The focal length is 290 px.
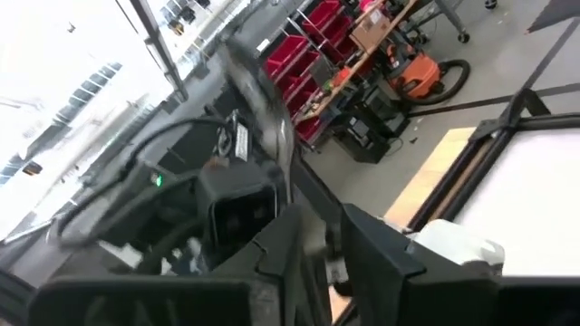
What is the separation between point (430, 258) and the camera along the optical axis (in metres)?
0.064

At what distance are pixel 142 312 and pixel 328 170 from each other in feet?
12.052

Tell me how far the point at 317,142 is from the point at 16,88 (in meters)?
3.362

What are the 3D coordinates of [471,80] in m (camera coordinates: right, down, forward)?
(1.572, -0.731, 2.529)

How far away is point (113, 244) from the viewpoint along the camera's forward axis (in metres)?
0.211

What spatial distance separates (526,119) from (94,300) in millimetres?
701

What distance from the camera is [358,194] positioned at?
2.708 m

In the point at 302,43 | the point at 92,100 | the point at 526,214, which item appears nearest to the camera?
the point at 526,214

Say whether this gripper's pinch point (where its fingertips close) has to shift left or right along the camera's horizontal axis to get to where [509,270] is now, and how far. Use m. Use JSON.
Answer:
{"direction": "right", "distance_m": 0.294}

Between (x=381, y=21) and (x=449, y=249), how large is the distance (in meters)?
2.939

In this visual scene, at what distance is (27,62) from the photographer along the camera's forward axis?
275.7 cm

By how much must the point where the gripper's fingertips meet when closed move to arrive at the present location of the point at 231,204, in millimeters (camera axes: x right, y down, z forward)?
(-47, 6, 69)

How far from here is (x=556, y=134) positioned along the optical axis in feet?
1.617

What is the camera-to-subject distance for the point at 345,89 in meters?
3.130

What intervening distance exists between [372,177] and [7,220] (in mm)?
4190

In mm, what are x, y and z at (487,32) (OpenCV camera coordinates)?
(1959, -1320, 2898)

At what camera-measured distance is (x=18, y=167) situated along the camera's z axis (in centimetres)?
333.8

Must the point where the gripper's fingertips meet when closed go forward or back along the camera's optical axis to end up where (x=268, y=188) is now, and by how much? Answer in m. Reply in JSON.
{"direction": "forward", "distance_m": 0.079}

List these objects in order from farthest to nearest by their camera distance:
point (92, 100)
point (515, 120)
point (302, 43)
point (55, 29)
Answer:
1. point (302, 43)
2. point (92, 100)
3. point (55, 29)
4. point (515, 120)

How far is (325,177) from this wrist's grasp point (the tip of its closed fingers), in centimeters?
350.5

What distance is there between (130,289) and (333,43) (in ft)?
15.429

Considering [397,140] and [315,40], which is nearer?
[397,140]

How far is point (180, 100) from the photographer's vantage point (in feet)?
14.000

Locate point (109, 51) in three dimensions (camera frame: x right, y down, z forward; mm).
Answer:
(-2114, -1314, 3374)

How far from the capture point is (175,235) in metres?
0.228

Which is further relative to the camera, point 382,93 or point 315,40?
point 315,40

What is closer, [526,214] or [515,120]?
[526,214]
